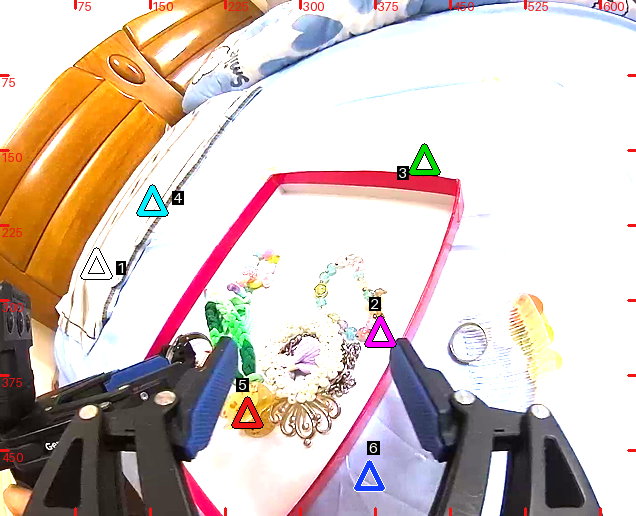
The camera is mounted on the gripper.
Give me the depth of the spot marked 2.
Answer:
17.5 centimeters
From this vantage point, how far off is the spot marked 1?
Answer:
43.4 centimeters
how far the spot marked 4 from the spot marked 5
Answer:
50.5 centimeters
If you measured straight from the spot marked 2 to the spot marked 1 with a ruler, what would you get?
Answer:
54.3 centimeters
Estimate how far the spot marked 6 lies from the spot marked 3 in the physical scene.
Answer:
25.3 centimeters
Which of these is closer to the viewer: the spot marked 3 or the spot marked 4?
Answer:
The spot marked 3
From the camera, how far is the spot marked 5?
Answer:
16.0 centimeters
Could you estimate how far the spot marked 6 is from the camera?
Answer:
12.2 centimeters
